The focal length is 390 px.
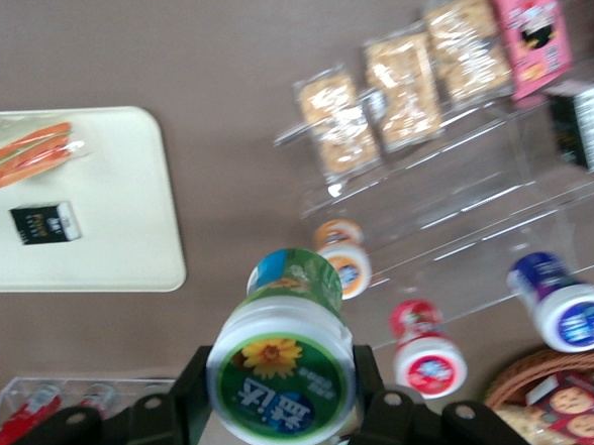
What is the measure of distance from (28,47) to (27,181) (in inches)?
6.88

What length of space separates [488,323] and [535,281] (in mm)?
260

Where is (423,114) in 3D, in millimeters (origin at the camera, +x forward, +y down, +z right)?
(421, -118, 139)

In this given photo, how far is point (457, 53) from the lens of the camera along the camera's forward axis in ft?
1.306

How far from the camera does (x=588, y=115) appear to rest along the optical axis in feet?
1.060

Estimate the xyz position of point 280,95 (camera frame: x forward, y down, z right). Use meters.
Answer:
(0.478, -0.155, -0.020)

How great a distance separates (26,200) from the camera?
56.1cm

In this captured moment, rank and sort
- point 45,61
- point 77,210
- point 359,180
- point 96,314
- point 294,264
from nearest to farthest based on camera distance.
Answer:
1. point 294,264
2. point 359,180
3. point 45,61
4. point 77,210
5. point 96,314

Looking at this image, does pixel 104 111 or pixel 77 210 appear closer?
pixel 104 111

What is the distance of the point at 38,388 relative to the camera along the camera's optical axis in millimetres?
687

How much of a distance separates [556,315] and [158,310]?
0.530m

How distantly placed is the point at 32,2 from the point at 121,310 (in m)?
0.426

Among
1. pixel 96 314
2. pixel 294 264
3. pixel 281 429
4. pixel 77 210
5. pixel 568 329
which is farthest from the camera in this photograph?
pixel 96 314

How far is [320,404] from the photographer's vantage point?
0.137 meters

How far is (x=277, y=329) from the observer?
132 millimetres

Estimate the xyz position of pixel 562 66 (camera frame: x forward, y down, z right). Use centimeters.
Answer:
(38.1, -15.8, 26.8)

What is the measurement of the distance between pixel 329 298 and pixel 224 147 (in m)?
0.377

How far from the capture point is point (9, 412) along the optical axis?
0.717 metres

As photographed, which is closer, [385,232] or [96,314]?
[385,232]

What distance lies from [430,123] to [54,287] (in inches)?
23.42

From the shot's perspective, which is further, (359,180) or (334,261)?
(359,180)

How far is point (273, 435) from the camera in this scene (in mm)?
141

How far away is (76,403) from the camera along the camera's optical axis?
2.233 feet
